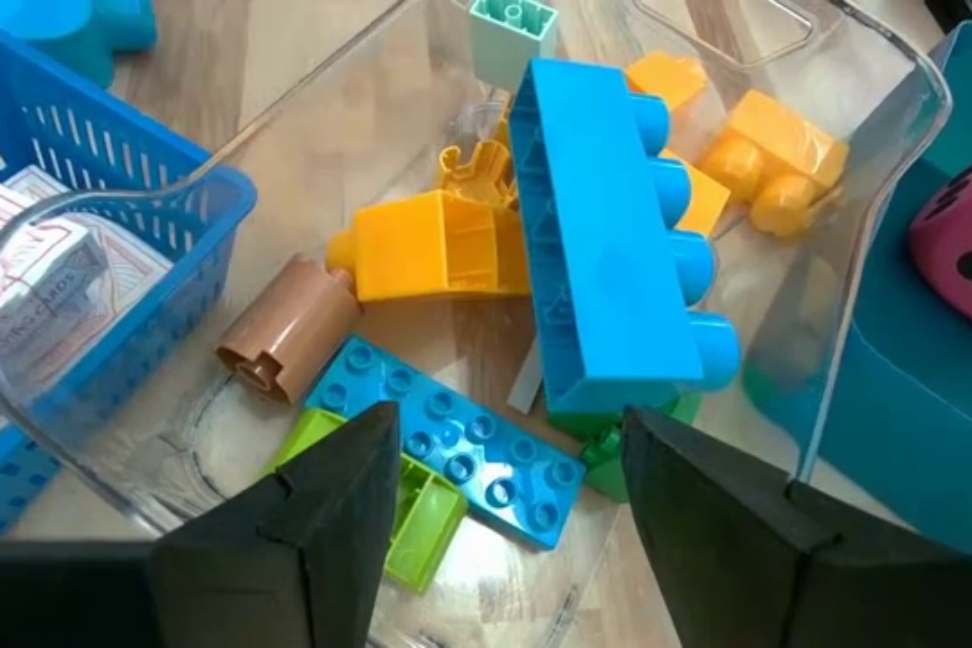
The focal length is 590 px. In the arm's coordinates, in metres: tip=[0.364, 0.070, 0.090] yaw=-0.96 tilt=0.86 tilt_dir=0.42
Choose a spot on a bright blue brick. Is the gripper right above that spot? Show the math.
Bright blue brick: pixel (515, 476)
Where the gripper would land: (435, 508)
Error right in the picture ≈ 0.029 m
Error up in the picture ≈ 0.014 m
Picture right, in the arm's axes = (cos(yaw), sin(yaw)) = (cos(-0.96), sin(-0.96)) = (0.574, -0.819)
Picture up, in the arm's axes = (-sin(yaw), cos(yaw)) = (0.819, 0.574)
Move = error right * picture right + error up * picture up = 0.029 * (0.574, -0.819) + 0.014 * (0.819, 0.574) = (0.028, -0.016) m
Goal = tip + move = (0.364, 0.070) + (0.028, -0.016) = (0.392, 0.054) m
Length of the move = sqrt(0.028^2 + (-0.016)^2) = 0.032 m
Lined up (within 0.02 m)? 0.032 >= 0.02, so no
